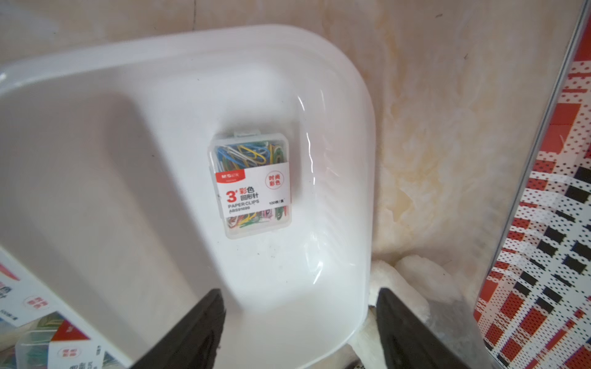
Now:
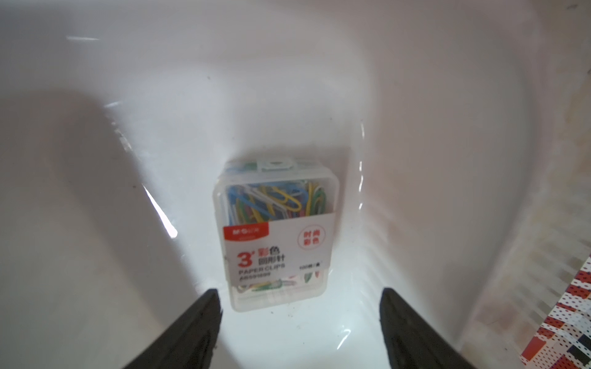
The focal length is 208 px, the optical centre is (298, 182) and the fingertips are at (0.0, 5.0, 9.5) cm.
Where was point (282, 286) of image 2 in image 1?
[260, 220]
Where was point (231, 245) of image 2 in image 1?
[221, 186]
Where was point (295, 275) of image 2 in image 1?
[267, 209]
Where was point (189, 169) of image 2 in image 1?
[189, 141]
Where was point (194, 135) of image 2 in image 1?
[191, 117]
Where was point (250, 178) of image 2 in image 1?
[229, 141]
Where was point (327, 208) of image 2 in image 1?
[284, 160]
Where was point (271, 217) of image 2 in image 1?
[246, 167]
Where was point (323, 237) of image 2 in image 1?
[282, 180]
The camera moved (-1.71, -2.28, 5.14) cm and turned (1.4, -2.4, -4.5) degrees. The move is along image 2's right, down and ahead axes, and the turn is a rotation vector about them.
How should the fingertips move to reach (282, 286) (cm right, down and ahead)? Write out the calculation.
In image 1: (260, 220)
Lens distortion: small
Corrected for the turn = (260, 220) rotated by (-1.4, 2.4, 4.5) degrees = (266, 222)
Shift in y = 222 - 286 = -64 px
Pixels from centre = 222 - 182 = 40 px
Depth = (focal length · move down - pixels from centre · move ahead) / shift = (208 · (-2.28) - 40 · 5.14) / (-64) = (-474.24 - 205.6) / (-64) = -679.84 / (-64) = 10.6 cm
Right of the camera ≈ -0.8 cm
Down from the camera ≈ 5.0 cm
Offset = (right, down, depth) - fingertips = (-0.8, 5.0, 10.6) - (0.0, 5.0, 9.5) = (-0.8, 0.0, 1.1) cm
Between the fingers? maybe
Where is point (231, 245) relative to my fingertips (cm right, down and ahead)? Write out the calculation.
In image 1: (221, 186)
Lens distortion: small
Corrected for the turn = (221, 186) rotated by (-1.4, 2.4, 4.5) degrees = (230, 185)
Shift in y = 185 - 245 = -60 px
Pixels from centre = 185 - 182 = 3 px
Depth = (focal length · move down - pixels from centre · move ahead) / shift = (208 · (-2.28) - 3 · 5.14) / (-60) = (-474.24 - 15.42) / (-60) = -489.66 / (-60) = 8.2 cm
Right of the camera ≈ -2.6 cm
Down from the camera ≈ 2.3 cm
Offset = (right, down, depth) - fingertips = (-2.6, 2.3, 8.2) - (0.0, 5.0, 9.5) = (-2.6, -2.7, -1.3) cm
Between the fingers? no
